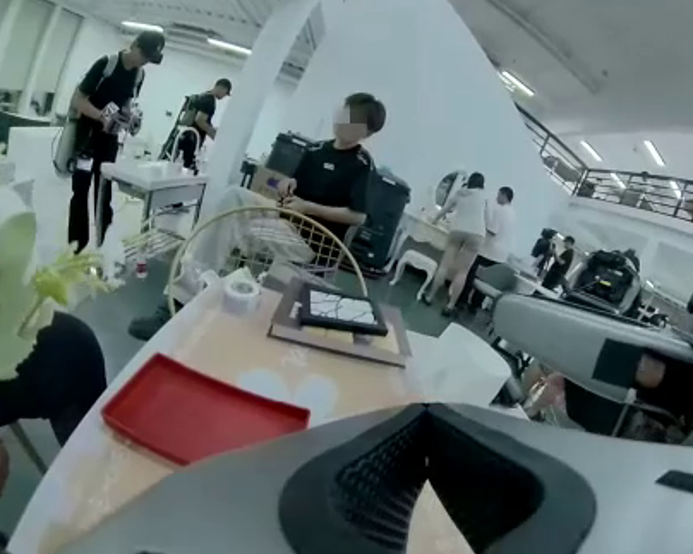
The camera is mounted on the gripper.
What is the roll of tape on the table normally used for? Sticking or sealing things
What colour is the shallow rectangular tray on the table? Red
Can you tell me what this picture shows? A wide-angle view of a busy, bright indoor workspace, with several people standing at tables and assorted items on a table in the foreground.
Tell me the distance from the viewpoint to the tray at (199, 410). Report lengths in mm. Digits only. 259
